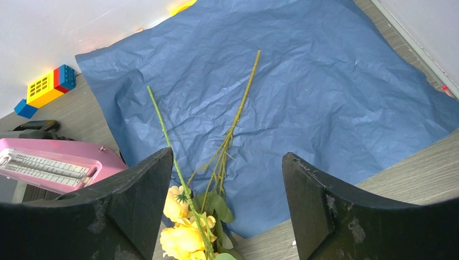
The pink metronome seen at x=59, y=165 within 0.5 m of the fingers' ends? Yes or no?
Yes.
